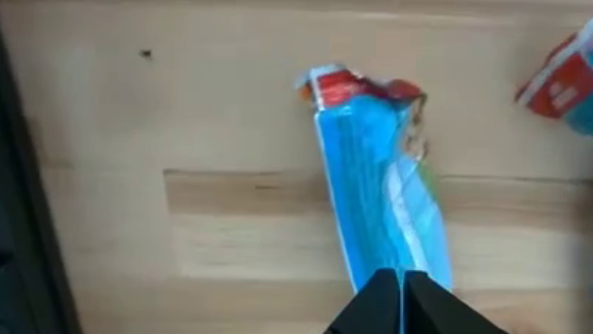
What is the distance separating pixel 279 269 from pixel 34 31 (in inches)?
4.52

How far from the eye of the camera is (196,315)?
196 mm

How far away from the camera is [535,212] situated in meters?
0.159

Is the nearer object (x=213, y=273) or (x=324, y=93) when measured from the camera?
(x=324, y=93)

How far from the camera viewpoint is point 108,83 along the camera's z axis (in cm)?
16.9

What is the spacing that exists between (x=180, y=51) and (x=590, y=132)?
130mm

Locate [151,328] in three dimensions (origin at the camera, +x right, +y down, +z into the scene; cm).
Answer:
(-6.1, 6.8, 20.2)

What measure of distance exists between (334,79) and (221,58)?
0.040 m

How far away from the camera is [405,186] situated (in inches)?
5.72

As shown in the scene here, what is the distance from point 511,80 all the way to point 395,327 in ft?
0.347

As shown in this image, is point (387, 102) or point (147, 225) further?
point (147, 225)

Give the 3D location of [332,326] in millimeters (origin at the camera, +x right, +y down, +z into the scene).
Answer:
(6, 26, 74)

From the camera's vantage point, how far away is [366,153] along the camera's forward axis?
0.453 feet

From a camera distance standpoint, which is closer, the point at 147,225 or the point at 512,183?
the point at 512,183

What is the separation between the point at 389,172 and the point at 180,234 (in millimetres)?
87

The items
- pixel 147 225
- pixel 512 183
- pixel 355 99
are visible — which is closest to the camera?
pixel 355 99

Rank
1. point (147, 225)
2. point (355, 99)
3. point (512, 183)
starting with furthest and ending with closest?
point (147, 225) > point (512, 183) > point (355, 99)

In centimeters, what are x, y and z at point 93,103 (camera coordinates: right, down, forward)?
(-6.9, -2.1, 17.2)

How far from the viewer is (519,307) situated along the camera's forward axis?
6.77 inches

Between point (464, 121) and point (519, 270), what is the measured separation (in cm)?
6.3

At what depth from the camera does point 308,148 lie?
0.543ft

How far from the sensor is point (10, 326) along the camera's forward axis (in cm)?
17.4

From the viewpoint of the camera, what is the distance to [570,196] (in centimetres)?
15.5
